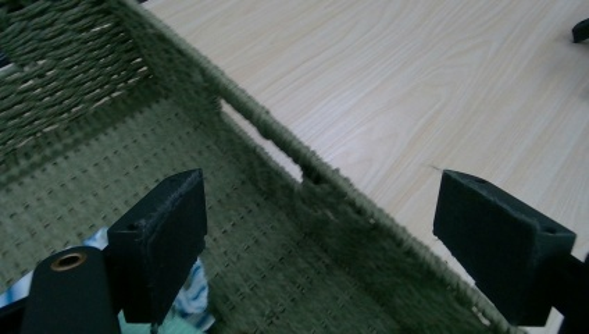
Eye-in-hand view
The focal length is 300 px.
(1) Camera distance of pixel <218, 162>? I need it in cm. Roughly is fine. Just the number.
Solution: 27
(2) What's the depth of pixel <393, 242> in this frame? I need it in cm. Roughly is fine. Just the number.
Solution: 13
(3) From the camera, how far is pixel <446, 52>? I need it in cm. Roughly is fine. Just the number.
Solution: 36
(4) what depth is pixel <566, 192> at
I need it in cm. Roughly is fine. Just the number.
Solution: 27
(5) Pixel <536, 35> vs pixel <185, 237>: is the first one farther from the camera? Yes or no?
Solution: yes
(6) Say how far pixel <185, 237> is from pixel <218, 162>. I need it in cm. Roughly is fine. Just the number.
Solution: 20
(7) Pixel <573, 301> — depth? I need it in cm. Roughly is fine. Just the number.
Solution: 6
